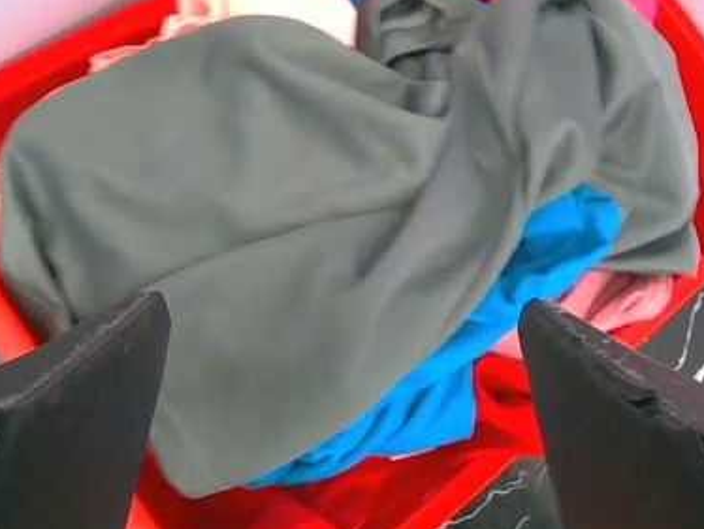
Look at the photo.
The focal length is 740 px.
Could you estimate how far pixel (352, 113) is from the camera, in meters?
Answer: Maybe 0.287 meters.
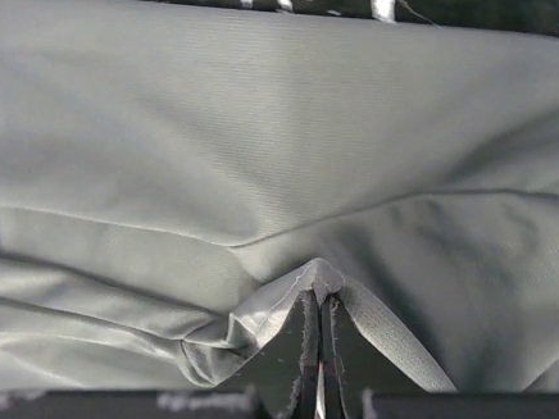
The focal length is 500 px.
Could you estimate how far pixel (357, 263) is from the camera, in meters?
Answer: Maybe 0.203 meters.
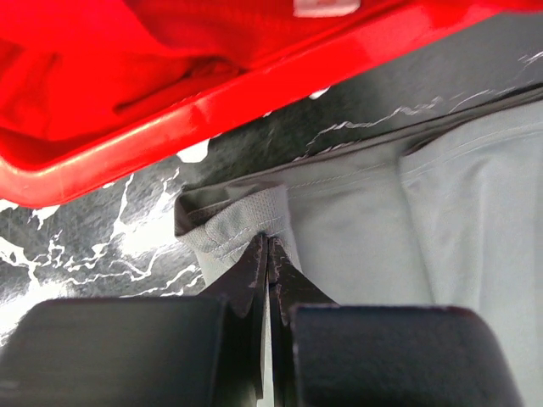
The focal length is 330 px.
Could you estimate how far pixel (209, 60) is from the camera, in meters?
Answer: Maybe 0.128 meters.
